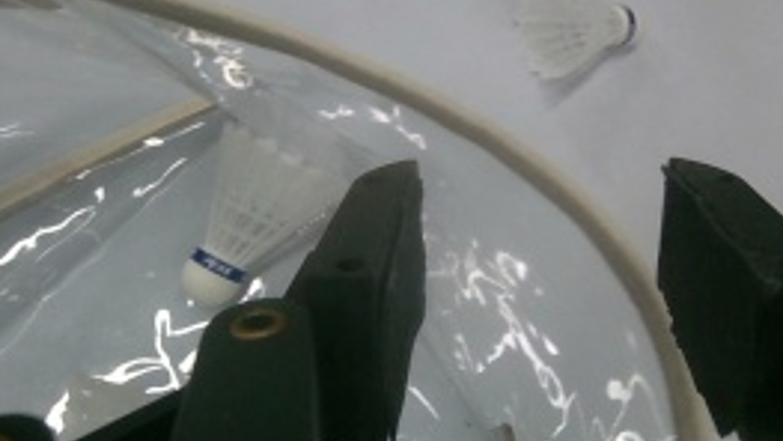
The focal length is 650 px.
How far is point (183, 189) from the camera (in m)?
0.317
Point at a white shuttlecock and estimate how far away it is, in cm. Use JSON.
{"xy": [579, 28], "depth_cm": 41.3}
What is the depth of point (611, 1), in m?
0.406
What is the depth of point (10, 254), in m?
0.286
